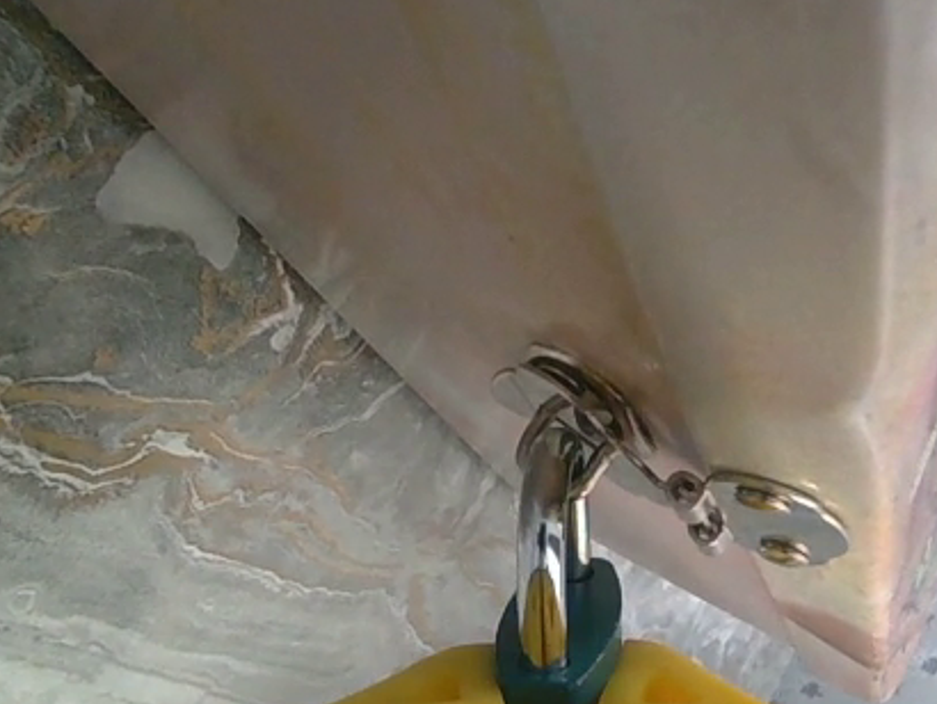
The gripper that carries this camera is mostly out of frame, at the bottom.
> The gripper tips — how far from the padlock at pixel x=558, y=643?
18 mm
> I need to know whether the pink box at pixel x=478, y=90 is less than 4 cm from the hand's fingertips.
no
